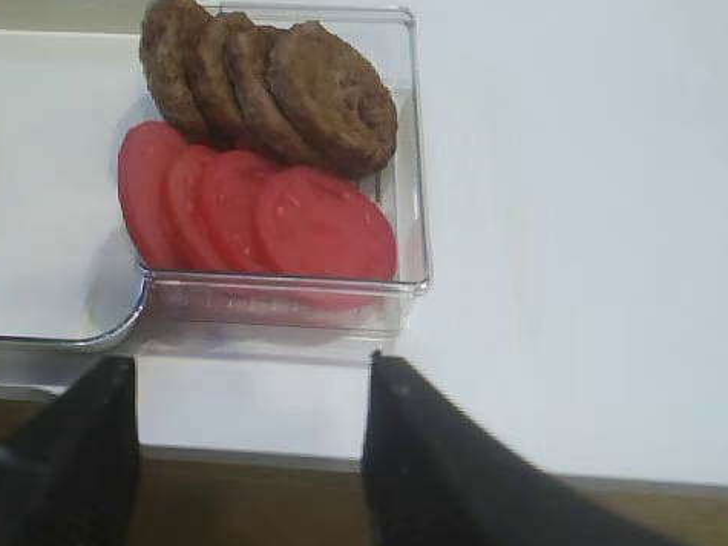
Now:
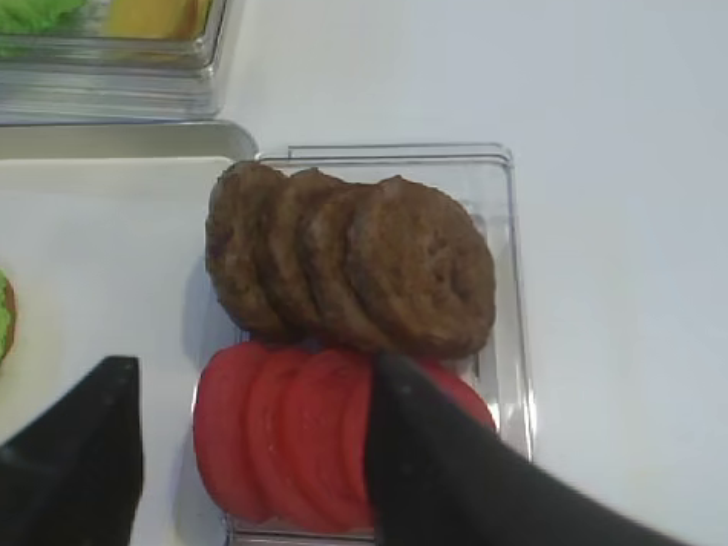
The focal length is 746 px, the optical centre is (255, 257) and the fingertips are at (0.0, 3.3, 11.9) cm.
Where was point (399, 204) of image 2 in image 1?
[315, 39]
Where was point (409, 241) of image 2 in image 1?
[323, 69]
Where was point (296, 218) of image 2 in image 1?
[223, 37]
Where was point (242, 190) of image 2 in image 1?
[178, 5]
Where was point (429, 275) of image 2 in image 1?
[340, 100]
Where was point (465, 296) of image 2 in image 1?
[370, 126]
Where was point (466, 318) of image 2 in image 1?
[371, 139]
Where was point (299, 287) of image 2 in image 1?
[223, 89]
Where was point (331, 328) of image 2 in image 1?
[251, 126]
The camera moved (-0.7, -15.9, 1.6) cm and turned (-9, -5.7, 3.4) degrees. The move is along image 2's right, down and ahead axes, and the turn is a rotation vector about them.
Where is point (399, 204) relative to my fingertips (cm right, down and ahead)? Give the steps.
In image 1: (315, 39)
Lens distortion: small
Corrected for the turn = (315, 39) rotated by (9, 5.7, -3.4) degrees = (379, -105)
Parallax in y = -105 - 204 = -309 px
Pixels from centre = -105 - 257 = -362 px
Depth = (focal length * move down - pixels from centre * move ahead) / parallax = (746 * (-15.9) - (-362) * 1.6) / (-309) = (-11861.4 - (-579.2)) / (-309) = -11282.2 / (-309) = 36.5 cm
Right of the camera = (x - centre x) * depth / focal length = (399 - 255) * 36.5 / 746 = 7.0 cm
Down from the camera = (y - centre y) * depth / focal length = (204 - 257) * 36.5 / 746 = -2.6 cm
Offset = (right, down, depth) - fingertips = (7.0, -2.6, 36.5) - (0.0, 3.3, 11.9) = (7.0, -5.9, 24.6) cm
Between the fingers? no
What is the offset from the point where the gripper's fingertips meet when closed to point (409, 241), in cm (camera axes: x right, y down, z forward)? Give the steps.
In image 1: (323, 69)
Lens distortion: small
Corrected for the turn = (323, 69) rotated by (9, 5.7, -3.4) degrees = (389, -72)
Parallax in y = -72 - 241 = -313 px
Pixels from centre = -72 - 257 = -329 px
Depth = (focal length * move down - pixels from centre * move ahead) / parallax = (746 * (-15.9) - (-329) * 1.6) / (-313) = (-11861.4 - (-526.4)) / (-313) = -11335 / (-313) = 36.2 cm
Right of the camera = (x - centre x) * depth / focal length = (409 - 255) * 36.2 / 746 = 7.5 cm
Down from the camera = (y - centre y) * depth / focal length = (241 - 257) * 36.2 / 746 = -0.8 cm
Offset = (right, down, depth) - fingertips = (7.5, -0.8, 36.2) - (0.0, 3.3, 11.9) = (7.5, -4.1, 24.3) cm
Between the fingers? no
